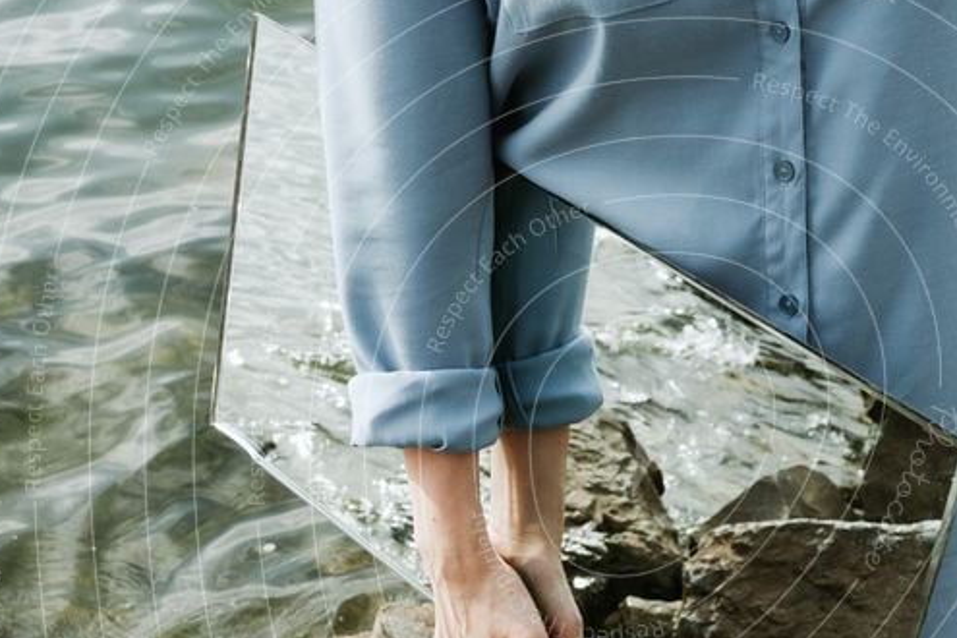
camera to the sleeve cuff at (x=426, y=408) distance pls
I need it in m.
1.859m
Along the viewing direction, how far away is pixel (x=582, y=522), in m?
2.070m
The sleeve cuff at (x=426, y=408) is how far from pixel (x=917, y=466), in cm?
36.3cm
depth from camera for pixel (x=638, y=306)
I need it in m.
1.989m
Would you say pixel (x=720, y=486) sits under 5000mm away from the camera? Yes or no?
yes
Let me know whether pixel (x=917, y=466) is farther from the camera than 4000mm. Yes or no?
no
